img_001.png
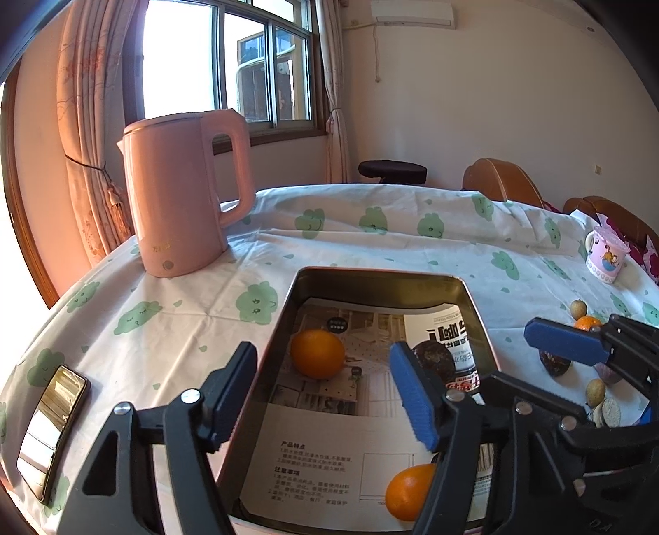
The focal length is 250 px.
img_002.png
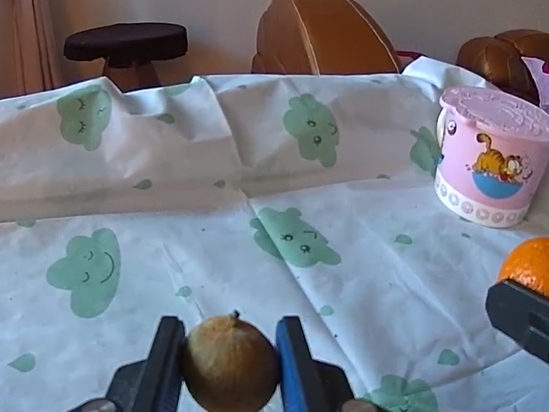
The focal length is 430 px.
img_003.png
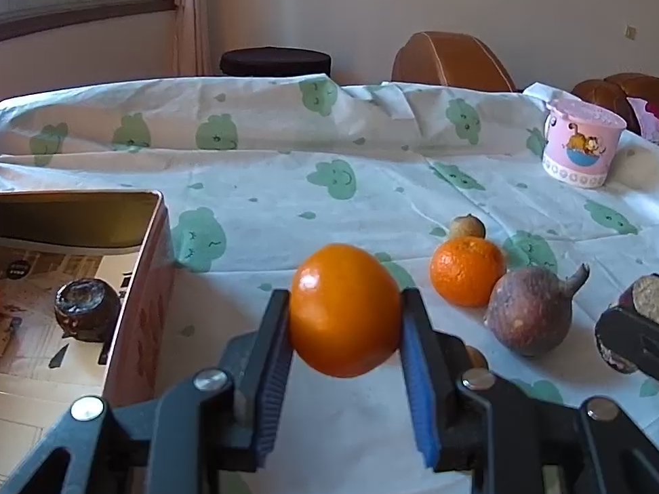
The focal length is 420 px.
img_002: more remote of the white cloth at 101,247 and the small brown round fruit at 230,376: the white cloth
